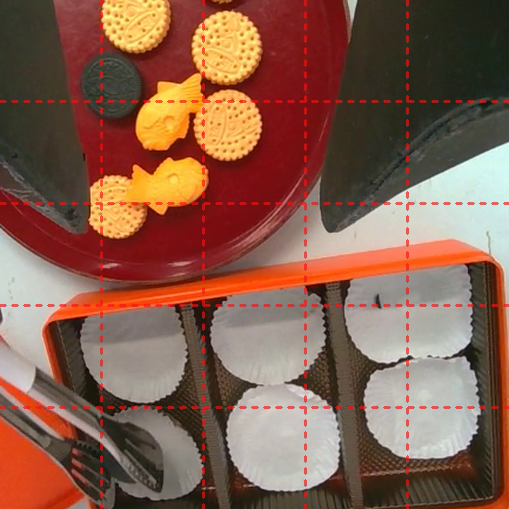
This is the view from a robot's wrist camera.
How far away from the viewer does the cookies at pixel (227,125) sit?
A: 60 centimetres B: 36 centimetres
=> B
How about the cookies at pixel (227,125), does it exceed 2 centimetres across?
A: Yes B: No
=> A
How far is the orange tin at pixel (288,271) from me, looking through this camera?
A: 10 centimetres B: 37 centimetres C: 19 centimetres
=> B
